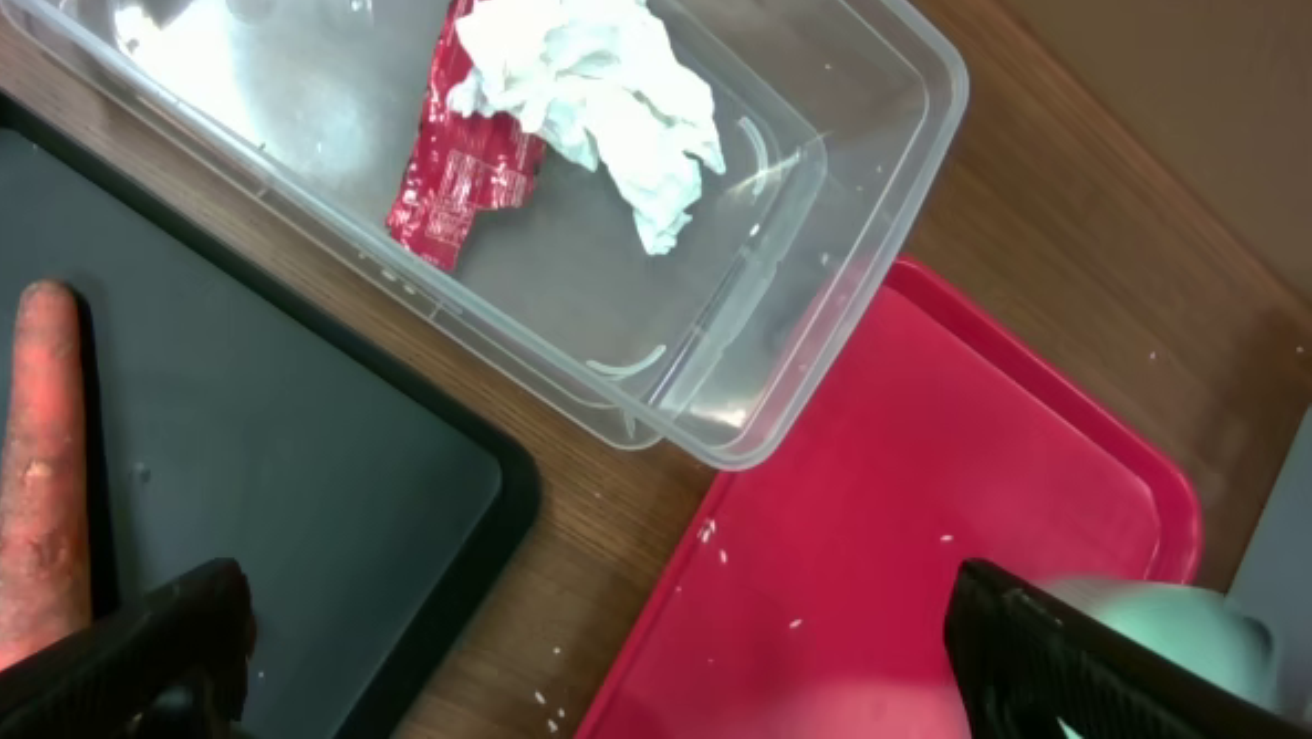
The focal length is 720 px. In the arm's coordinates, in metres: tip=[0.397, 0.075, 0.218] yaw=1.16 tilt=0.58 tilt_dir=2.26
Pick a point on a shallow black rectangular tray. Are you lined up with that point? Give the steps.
Shallow black rectangular tray: at (286, 459)
Spot straight below the gripper: (456, 445)
Error right in the picture ≈ -0.068 m
Error up in the picture ≈ -0.004 m
Picture right, in the arm's axes = (cos(yaw), sin(yaw)) = (cos(1.16), sin(1.16)) = (0.399, 0.917)
Picture up, in the arm's axes = (-sin(yaw), cos(yaw)) = (-0.917, 0.399)
Move = error right × picture right + error up × picture up = -0.068 × (0.399, 0.917) + (-0.004) × (-0.917, 0.399) = (-0.023, -0.064) m
New position = tip + move = (0.397, 0.075) + (-0.023, -0.064) = (0.374, 0.011) m
Length of the move = √((-0.023)² + (-0.064)²) = 0.068 m
Lined up (within 0.02 m)? 0.068 ≥ 0.02, so no
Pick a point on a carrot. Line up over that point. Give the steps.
Carrot: at (32, 594)
Spot straight below the gripper: (456, 445)
Error right in the picture ≈ -0.143 m
Error up in the picture ≈ -0.046 m
Picture right, in the arm's axes = (cos(yaw), sin(yaw)) = (cos(1.16), sin(1.16)) = (0.399, 0.917)
Picture up, in the arm's axes = (-sin(yaw), cos(yaw)) = (-0.917, 0.399)
Move = error right × picture right + error up × picture up = -0.143 × (0.399, 0.917) + (-0.046) × (-0.917, 0.399) = (-0.015, -0.149) m
New position = tip + move = (0.397, 0.075) + (-0.015, -0.149) = (0.382, -0.074) m
Length of the move = √((-0.015)² + (-0.149)²) = 0.150 m
Lined up to begin with (within 0.02 m)? 0.150 ≥ 0.02, so no
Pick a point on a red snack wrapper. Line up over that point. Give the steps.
Red snack wrapper: at (479, 155)
Spot straight below the gripper: (456, 445)
Error right in the picture ≈ 0.005 m
Error up in the picture ≈ 0.121 m
Picture right, in the arm's axes = (cos(yaw), sin(yaw)) = (cos(1.16), sin(1.16)) = (0.399, 0.917)
Picture up, in the arm's axes = (-sin(yaw), cos(yaw)) = (-0.917, 0.399)
Move = error right × picture right + error up × picture up = 0.005 × (0.399, 0.917) + 0.121 × (-0.917, 0.399) = (-0.109, 0.053) m
New position = tip + move = (0.397, 0.075) + (-0.109, 0.053) = (0.288, 0.128) m
Length of the move = √((-0.109)² + 0.053²) = 0.121 m
Lined up to begin with (within 0.02 m)? 0.121 ≥ 0.02, so no
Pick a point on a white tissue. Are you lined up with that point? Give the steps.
White tissue: at (576, 71)
Spot straight below the gripper: (456, 445)
Error right in the picture ≈ 0.043 m
Error up in the picture ≈ 0.155 m
Picture right, in the arm's axes = (cos(yaw), sin(yaw)) = (cos(1.16), sin(1.16)) = (0.399, 0.917)
Picture up, in the arm's axes = (-sin(yaw), cos(yaw)) = (-0.917, 0.399)
Move = error right × picture right + error up × picture up = 0.043 × (0.399, 0.917) + 0.155 × (-0.917, 0.399) = (-0.125, 0.101) m
New position = tip + move = (0.397, 0.075) + (-0.125, 0.101) = (0.272, 0.176) m
Length of the move = √((-0.125)² + 0.101²) = 0.161 m
Lined up (within 0.02 m)? 0.161 ≥ 0.02, so no
